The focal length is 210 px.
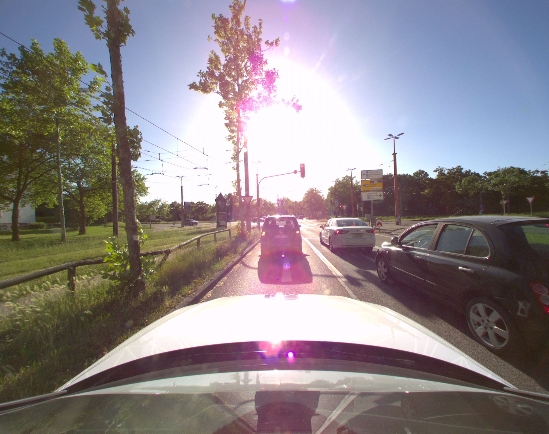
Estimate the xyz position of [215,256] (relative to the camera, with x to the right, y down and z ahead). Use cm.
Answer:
(-203, 131, 660)

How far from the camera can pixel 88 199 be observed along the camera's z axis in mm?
28414

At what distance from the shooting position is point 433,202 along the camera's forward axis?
6211 centimetres

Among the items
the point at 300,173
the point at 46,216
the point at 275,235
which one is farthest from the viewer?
the point at 46,216

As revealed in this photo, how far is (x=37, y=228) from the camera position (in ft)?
119

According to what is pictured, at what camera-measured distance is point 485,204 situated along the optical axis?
2188 inches

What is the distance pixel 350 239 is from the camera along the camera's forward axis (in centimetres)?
810

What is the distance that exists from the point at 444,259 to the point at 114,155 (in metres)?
5.74

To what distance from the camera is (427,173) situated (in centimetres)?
6501

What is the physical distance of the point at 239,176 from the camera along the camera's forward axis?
493 inches

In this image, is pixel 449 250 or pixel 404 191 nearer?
pixel 449 250

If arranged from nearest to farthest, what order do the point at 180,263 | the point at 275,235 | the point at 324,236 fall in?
the point at 180,263 < the point at 275,235 < the point at 324,236

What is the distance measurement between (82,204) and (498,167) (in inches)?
2389

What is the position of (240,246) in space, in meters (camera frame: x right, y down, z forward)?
(-1.70, 1.36, 9.33)

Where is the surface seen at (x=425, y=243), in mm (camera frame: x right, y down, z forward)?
(2513, 470, 3517)

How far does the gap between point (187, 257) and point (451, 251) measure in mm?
5894

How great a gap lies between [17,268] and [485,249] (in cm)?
1143

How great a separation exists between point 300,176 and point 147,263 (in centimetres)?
1450

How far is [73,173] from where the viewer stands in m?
26.9

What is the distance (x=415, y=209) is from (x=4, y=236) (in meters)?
85.2

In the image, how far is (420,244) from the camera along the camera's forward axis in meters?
3.69

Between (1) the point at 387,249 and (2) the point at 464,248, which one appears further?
(1) the point at 387,249

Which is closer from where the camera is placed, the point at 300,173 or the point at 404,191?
the point at 300,173
